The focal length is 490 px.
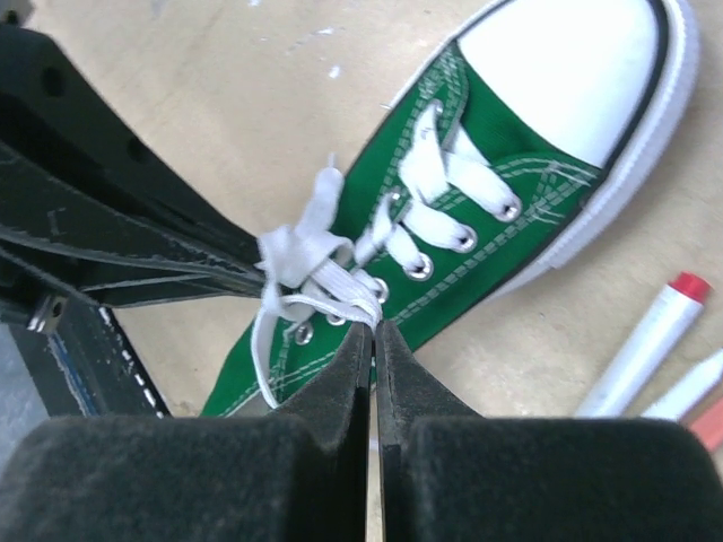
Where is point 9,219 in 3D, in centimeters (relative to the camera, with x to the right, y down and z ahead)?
(-9.1, -1.3, 12.8)

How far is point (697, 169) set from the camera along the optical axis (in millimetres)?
165

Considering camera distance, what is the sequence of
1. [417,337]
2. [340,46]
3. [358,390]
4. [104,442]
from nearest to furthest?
1. [104,442]
2. [358,390]
3. [417,337]
4. [340,46]

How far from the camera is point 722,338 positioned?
0.163 m

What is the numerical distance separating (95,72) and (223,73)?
0.423ft

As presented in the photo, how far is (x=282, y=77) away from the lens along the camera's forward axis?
0.854 ft

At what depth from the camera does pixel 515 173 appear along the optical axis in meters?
0.151

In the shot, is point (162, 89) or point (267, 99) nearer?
point (267, 99)

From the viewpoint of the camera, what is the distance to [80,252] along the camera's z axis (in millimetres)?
148

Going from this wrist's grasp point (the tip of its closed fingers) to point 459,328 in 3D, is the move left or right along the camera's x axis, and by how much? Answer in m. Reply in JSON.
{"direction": "right", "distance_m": 0.039}

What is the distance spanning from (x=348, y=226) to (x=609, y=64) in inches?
4.04

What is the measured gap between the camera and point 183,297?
208mm

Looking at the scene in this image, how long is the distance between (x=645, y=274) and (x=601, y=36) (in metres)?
0.084

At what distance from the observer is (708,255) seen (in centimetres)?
16.4

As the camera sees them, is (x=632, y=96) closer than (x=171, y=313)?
Yes

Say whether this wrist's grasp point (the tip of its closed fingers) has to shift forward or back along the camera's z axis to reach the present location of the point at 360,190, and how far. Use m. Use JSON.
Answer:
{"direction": "forward", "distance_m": 0.048}

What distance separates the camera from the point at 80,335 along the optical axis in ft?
1.200

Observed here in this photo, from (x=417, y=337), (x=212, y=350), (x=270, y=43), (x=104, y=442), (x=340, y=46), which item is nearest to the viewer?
(x=104, y=442)

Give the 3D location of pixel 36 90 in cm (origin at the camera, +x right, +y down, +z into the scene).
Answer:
(-8.4, -4.7, 13.0)

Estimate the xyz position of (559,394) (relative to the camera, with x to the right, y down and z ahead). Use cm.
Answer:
(7.9, 4.9, 19.2)

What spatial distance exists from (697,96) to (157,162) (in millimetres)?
185

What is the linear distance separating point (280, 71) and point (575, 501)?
0.266m

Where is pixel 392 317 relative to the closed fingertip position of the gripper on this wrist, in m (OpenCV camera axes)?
(0.007, -0.002, 0.020)

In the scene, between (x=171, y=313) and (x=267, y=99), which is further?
(x=171, y=313)

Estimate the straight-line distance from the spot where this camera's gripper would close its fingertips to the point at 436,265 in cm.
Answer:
3.1

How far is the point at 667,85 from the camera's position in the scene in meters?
0.140

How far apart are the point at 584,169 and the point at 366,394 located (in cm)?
10.4
